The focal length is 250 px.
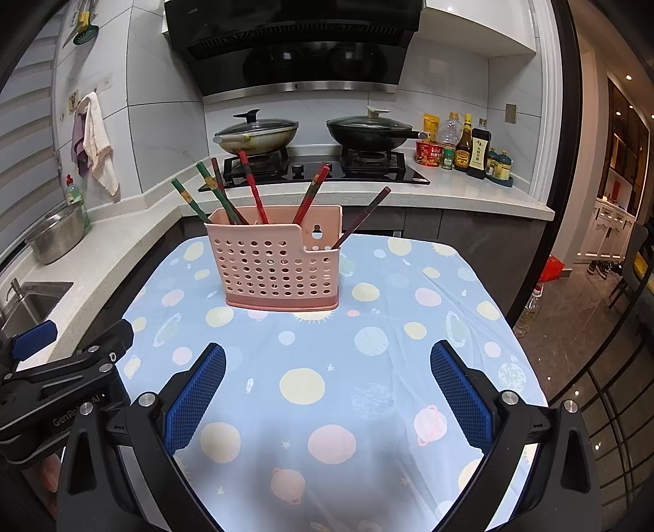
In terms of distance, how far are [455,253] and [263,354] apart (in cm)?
44.3

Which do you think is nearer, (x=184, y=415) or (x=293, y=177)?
(x=184, y=415)

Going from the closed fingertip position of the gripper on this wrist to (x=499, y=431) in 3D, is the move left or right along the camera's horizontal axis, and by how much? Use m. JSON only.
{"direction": "right", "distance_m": 0.051}

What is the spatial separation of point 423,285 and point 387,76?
0.950m

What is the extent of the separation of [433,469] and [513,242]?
87.5cm

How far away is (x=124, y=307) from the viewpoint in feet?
1.338

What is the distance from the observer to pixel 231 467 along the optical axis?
0.627 feet

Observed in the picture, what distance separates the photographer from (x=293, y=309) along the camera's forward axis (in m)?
0.382

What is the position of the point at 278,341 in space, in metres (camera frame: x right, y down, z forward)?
(-0.069, 0.091, 0.335)

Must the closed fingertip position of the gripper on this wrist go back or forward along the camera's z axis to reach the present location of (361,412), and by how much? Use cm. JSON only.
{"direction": "forward", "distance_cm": 12.2}

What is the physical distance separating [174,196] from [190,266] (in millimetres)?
415

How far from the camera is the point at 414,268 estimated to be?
471 mm

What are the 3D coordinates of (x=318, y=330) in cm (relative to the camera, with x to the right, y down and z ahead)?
(-1.5, 7.8, 35.2)

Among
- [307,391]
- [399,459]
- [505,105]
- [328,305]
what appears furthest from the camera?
[505,105]

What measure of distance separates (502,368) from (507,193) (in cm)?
78.2

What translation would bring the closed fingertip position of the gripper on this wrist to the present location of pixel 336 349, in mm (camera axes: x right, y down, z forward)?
(9, 62, 196)

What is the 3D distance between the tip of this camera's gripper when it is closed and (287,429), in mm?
173

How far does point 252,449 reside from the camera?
211 millimetres

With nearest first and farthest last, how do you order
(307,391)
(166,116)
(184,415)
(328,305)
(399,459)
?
(184,415) → (399,459) → (307,391) → (328,305) → (166,116)

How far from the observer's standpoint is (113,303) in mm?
376

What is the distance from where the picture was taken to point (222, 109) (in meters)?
0.949

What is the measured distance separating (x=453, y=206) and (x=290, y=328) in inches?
23.57

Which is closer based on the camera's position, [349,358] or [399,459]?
[399,459]

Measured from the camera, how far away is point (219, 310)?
379 millimetres

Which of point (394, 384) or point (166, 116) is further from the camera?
point (166, 116)

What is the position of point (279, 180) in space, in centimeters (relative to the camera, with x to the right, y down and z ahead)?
(-15.3, -29.3, 73.8)

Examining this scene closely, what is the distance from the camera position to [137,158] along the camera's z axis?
21.82 inches
